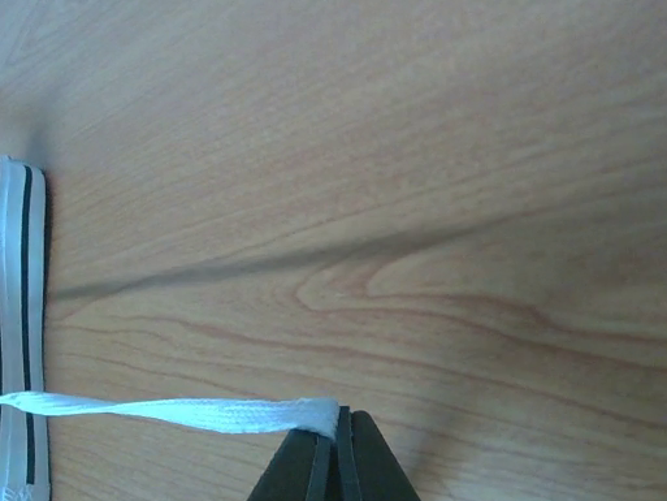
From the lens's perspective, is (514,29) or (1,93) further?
(1,93)

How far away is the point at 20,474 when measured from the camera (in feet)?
0.778

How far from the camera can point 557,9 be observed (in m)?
0.118

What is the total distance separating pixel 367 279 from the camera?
143 millimetres

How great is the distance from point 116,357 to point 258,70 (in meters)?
0.137

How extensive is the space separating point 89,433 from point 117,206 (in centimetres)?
10.6

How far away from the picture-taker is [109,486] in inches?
8.46

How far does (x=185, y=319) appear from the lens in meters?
0.194

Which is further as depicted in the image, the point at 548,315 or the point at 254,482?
the point at 254,482

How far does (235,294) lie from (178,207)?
5.2cm

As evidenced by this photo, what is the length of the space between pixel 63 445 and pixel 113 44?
20.2 centimetres

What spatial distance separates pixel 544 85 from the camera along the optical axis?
4.63 inches

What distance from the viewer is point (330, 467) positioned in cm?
7.4

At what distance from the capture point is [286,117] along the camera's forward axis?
0.561ft

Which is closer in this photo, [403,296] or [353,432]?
[353,432]

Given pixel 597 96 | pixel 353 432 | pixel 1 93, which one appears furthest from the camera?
pixel 1 93

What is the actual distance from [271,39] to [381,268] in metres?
0.096

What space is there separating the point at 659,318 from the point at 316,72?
11.9cm

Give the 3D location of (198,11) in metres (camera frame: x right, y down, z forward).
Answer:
(-0.057, -0.100, 0.213)

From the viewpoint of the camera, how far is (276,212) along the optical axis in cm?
16.9

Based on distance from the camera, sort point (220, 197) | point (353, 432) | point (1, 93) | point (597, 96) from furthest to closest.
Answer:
1. point (1, 93)
2. point (220, 197)
3. point (597, 96)
4. point (353, 432)

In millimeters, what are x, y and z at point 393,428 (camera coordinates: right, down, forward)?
(16, 46, 132)

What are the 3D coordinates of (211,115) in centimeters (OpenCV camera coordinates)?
(-4.8, -5.3, 19.9)
